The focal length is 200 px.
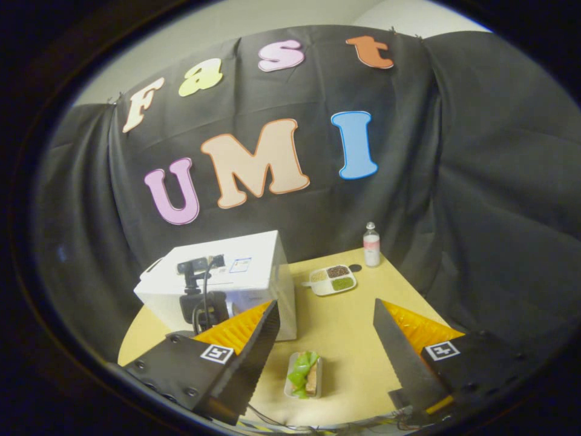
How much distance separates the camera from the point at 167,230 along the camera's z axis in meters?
0.767

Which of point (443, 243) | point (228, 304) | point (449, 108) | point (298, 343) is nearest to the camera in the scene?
point (228, 304)

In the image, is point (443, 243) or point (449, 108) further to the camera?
point (443, 243)

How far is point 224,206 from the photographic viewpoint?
0.723 m

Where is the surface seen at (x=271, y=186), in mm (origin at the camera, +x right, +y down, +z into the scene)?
(-71, -129, 689)

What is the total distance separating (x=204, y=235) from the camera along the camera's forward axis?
77.5 cm

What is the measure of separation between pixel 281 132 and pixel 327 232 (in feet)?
1.541

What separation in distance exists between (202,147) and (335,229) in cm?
64.3

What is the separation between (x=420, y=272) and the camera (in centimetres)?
78.1

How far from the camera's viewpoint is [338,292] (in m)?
0.563

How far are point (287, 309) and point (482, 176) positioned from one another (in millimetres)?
832

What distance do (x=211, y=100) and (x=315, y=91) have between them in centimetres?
40.1

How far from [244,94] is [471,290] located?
4.361 feet

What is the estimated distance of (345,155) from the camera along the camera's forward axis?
0.651 metres

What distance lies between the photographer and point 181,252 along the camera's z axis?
0.589 m

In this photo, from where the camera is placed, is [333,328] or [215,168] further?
[215,168]

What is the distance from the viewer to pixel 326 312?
1.620ft

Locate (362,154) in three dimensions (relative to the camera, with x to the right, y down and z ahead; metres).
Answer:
(0.258, -0.273, 0.646)

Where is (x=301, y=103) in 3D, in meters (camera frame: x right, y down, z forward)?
(0.018, -0.465, 0.584)

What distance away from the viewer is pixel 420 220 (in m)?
0.748

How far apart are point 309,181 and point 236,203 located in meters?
0.286

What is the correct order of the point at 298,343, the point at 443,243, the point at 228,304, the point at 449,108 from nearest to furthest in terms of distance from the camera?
the point at 228,304 → the point at 298,343 → the point at 449,108 → the point at 443,243

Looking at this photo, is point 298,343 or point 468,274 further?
point 468,274
